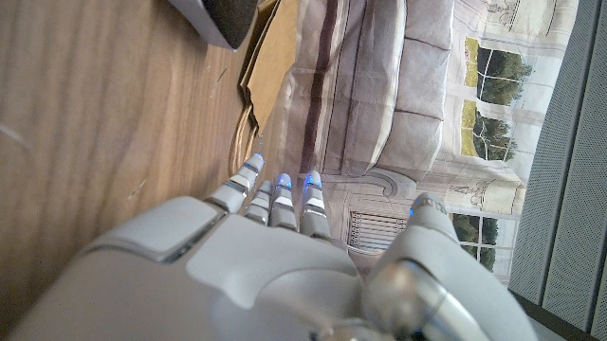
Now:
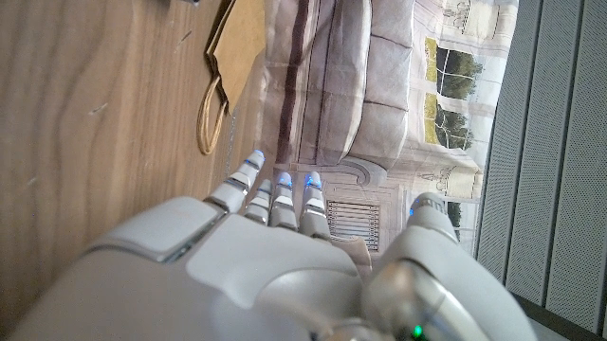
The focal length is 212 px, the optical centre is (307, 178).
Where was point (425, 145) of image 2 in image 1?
[461, 157]
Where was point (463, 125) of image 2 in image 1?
[505, 134]
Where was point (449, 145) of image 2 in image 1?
[488, 156]
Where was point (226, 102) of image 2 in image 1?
[256, 127]
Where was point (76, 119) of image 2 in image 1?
[117, 207]
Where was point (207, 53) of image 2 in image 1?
[240, 85]
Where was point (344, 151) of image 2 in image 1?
[371, 162]
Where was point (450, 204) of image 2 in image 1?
[485, 219]
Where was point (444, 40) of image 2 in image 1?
[487, 39]
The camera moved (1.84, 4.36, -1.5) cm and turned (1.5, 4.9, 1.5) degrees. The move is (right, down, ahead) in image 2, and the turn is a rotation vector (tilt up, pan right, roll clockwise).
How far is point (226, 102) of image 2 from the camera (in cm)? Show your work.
Match in image 1: (256, 127)
Lens distortion: small, but non-square pixels can throw off triangulation
Estimated depth ≈ 30.4 cm
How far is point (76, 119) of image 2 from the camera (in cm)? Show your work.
Match in image 1: (117, 207)
Lens distortion: small
Corrected for the turn = (117, 207) rotated by (-1.5, -4.9, -1.5) degrees = (82, 221)
Shift in y = 221 − 119 = 102 px
Pixels from centre = 221 − 178 = 43 px
Depth = (focal length × move down − pixels from centre × move ahead) ÷ shift = (212 × 4.36 − 43 × (-1.5)) ÷ 102 = (924.32 − (-64.5)) ÷ 102 = 988.82 ÷ 102 = 9.7 cm
